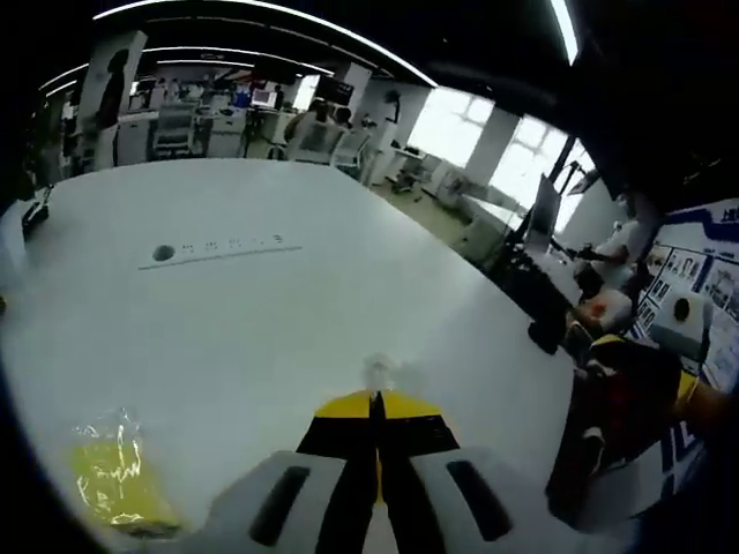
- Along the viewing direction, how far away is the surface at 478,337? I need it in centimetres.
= 41.1
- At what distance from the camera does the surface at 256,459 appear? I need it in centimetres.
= 15.1
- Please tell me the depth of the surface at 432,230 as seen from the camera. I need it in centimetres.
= 337.5
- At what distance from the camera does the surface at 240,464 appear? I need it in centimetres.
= 14.1
